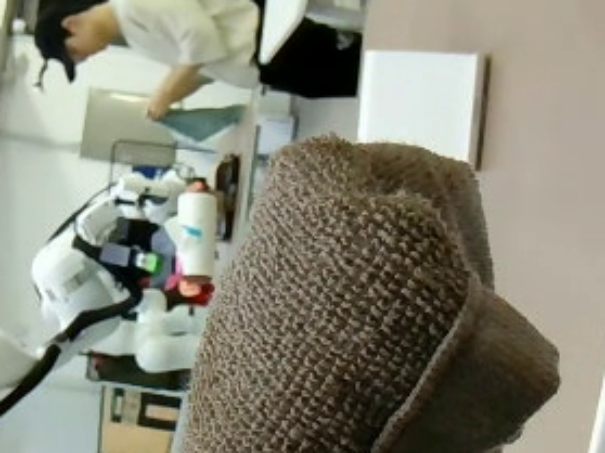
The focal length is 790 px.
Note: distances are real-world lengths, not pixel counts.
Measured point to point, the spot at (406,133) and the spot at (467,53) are 93 mm apart.
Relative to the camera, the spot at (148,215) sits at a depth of 1162 mm.
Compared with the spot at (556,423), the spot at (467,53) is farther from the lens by 197 mm.
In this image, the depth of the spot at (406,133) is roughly 723 mm.
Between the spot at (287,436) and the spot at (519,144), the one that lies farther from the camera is the spot at (519,144).
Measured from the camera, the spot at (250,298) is 108 mm away.
